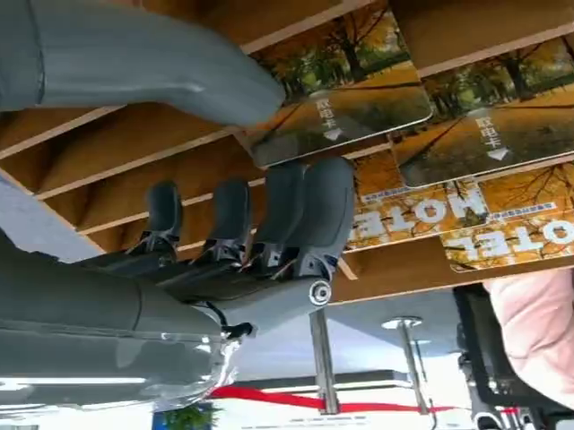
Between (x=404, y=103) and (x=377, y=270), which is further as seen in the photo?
(x=377, y=270)

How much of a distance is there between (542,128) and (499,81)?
2.6 cm

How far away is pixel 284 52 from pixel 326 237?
0.276 feet

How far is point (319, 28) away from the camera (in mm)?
160

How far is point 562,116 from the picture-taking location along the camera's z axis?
14.9 cm

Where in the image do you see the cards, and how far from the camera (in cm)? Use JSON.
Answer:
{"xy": [508, 116], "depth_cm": 15.5}

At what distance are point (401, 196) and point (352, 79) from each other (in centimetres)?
5.9

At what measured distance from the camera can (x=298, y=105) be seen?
156 mm

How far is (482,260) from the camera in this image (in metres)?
0.19

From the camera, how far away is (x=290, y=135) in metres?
0.15

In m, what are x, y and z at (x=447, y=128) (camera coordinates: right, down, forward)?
(0.066, -0.035, 0.160)

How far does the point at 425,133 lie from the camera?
162mm

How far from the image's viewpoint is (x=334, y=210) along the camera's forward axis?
0.13 metres

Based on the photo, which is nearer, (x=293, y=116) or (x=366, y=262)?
(x=293, y=116)

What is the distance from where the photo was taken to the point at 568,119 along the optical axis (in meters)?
0.15

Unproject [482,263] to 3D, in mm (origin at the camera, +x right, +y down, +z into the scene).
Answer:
(93, 23, 186)

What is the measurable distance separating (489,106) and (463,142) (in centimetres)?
1.9
